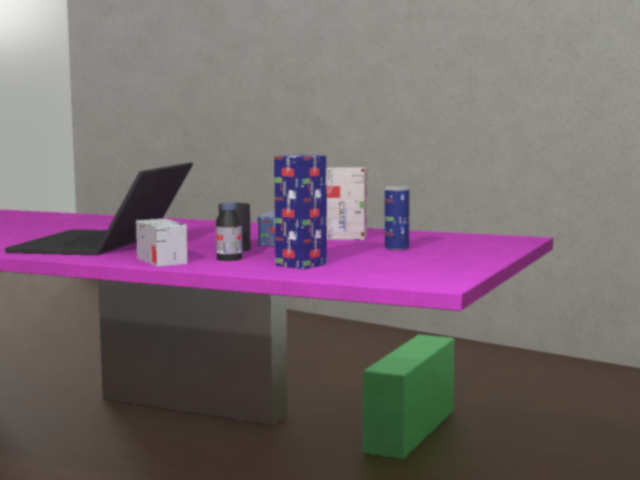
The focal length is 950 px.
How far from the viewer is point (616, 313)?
4.52m

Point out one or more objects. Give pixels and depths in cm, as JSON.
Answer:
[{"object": "box", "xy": [300, 211], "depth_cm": 178.1}]

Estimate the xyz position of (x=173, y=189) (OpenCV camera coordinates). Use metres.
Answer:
(-0.341, -0.117, 2.213)

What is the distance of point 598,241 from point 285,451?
1981mm

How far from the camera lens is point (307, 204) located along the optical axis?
1.78 metres

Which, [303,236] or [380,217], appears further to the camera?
[380,217]

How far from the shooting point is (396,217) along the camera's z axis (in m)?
2.00

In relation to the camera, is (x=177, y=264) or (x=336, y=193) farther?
(x=336, y=193)

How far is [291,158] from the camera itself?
178.0 centimetres

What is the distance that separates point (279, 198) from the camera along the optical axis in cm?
180.8

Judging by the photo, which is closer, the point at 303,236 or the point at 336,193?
the point at 303,236

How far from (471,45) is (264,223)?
3057mm

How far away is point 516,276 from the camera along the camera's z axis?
483.2cm

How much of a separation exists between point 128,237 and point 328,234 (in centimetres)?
45.2

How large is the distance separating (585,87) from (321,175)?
3021mm

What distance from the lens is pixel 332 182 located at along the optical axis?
217.7 cm

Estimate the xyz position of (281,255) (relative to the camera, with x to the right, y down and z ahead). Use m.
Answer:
(-0.074, 0.030, 1.822)

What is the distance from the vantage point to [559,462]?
3.30 meters
